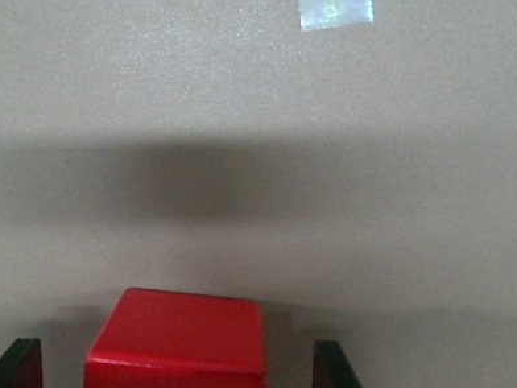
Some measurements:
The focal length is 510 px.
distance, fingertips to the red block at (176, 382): 1.2 in
